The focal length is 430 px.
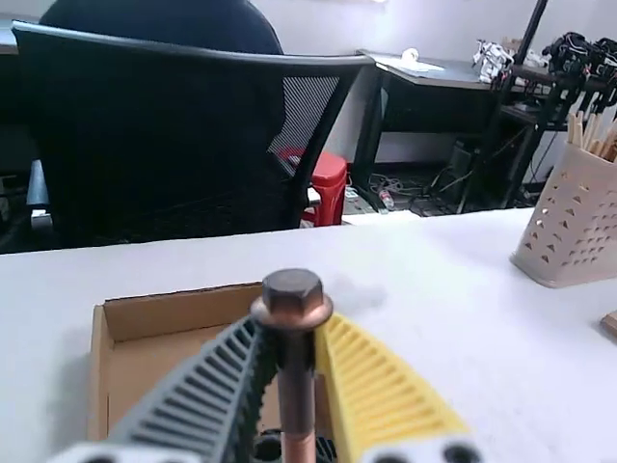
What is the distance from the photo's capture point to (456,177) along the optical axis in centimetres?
240.8

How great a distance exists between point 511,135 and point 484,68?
0.351m

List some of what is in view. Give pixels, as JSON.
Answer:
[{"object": "black mesh office chair", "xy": [174, 136]}, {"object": "dark desk", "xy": [435, 72]}]

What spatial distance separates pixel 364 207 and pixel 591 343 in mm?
1822

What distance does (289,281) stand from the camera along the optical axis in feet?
0.370

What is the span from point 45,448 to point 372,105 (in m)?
2.184

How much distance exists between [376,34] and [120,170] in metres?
1.795

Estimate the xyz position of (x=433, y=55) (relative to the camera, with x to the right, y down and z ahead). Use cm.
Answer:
(63.4, -91.5, 225.1)

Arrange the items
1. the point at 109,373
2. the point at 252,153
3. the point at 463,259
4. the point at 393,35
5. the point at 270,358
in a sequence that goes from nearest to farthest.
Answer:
the point at 270,358, the point at 109,373, the point at 463,259, the point at 252,153, the point at 393,35

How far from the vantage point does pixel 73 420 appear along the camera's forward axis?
0.301 metres

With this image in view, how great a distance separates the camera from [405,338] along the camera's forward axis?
396mm

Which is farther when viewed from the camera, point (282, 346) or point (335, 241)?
point (335, 241)

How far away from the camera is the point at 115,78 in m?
0.575

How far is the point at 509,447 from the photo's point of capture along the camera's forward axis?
0.315m

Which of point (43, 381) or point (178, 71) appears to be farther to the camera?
point (178, 71)

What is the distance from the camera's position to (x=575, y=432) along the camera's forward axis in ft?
1.085

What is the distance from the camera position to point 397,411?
86 millimetres

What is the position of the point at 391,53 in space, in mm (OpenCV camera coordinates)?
(410, -903, 2195)
